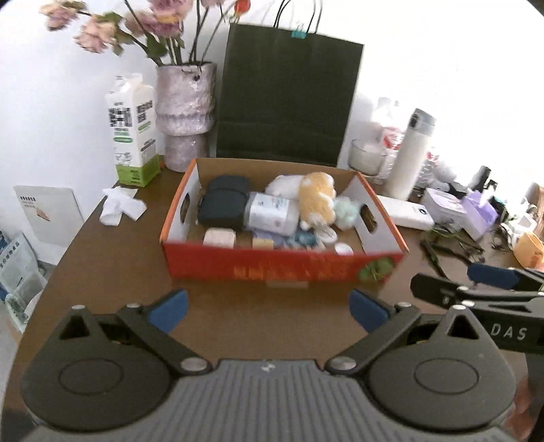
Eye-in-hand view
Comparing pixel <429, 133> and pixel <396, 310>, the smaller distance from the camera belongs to pixel <396, 310>.
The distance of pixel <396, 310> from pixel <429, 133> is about 47.9 cm.
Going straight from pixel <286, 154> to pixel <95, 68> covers 56.9 cm.
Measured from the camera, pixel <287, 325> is 29.9 cm away.
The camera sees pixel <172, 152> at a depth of 51.1 cm.
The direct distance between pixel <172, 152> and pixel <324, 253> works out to 39.9 cm.
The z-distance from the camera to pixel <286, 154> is 50.7 cm.
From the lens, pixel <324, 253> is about 30.3 cm away.
